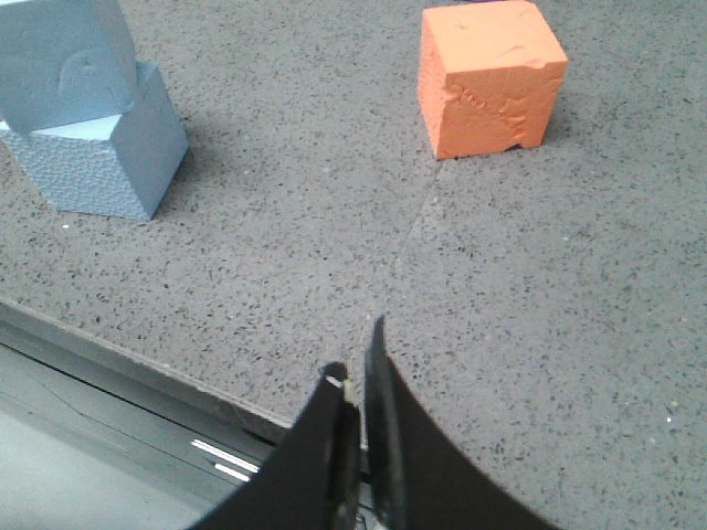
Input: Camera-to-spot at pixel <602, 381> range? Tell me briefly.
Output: 23.7 cm from the camera.
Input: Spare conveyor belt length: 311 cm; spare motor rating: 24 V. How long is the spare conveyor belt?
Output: The spare conveyor belt is 311 cm long.
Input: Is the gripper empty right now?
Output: Yes, nothing between the fingers.
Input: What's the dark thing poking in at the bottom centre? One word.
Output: Gripper
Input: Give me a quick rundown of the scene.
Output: A dark gripper points in from the bottom over a speckled grey surface. Two light blue blocks are stacked at the upper left, and an orange block with chipped edges sits toward the upper right. The surface's edge runs along the lower left, with a smooth grey-green area beyond it.
